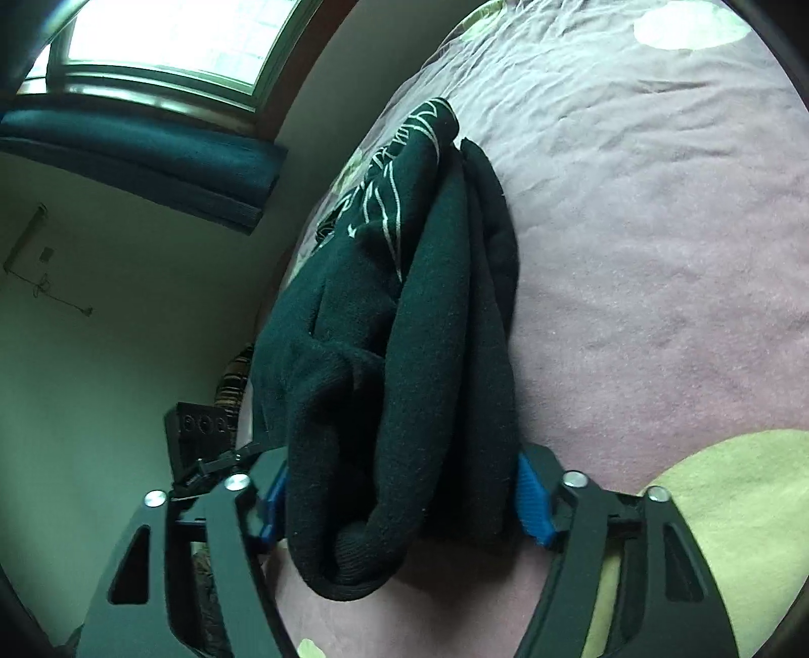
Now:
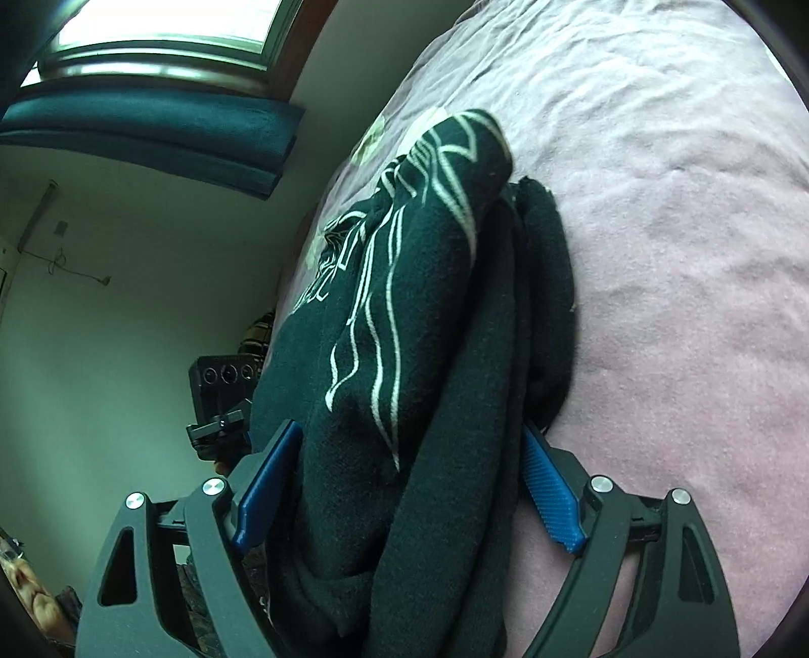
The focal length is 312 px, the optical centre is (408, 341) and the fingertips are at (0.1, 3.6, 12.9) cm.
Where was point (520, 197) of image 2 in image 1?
[463, 148]
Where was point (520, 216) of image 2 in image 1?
[464, 157]
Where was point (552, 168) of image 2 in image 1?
[490, 146]
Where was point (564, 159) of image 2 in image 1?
[497, 139]
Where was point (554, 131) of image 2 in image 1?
[490, 125]
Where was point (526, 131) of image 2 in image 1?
[472, 130]
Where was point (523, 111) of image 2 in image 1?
[470, 119]
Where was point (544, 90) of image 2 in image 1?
[484, 102]
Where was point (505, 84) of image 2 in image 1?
[459, 105]
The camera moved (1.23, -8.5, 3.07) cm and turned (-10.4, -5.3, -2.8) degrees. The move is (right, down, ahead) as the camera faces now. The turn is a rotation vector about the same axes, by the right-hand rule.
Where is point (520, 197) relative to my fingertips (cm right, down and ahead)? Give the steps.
Match in image 1: (463, 148)
Lens distortion: too large to triangulate
Depth by eye ≈ 11.8 cm
Right of the camera ≈ 4.8 cm
Down from the camera ≈ -6.2 cm
From the fingertips = (right, down, depth) − fingertips = (4.8, -6.2, 11.8) − (0.1, 3.6, 12.9) = (4.7, -9.8, -1.1) cm
Between the fingers? no
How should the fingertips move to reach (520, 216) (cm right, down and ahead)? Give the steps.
Match in image 1: (464, 157)
Lens distortion: too large to triangulate
Depth by eye ≈ 11.6 cm
Right of the camera ≈ 4.6 cm
Down from the camera ≈ -5.1 cm
From the fingertips = (right, down, depth) − fingertips = (4.6, -5.1, 11.6) − (0.1, 3.6, 12.9) = (4.5, -8.7, -1.3) cm
Between the fingers? no
